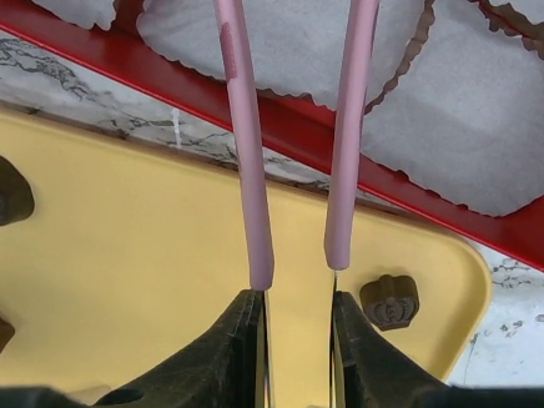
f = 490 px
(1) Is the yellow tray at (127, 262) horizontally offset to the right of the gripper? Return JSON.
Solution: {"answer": false}
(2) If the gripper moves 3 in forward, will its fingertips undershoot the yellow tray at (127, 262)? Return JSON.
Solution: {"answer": false}
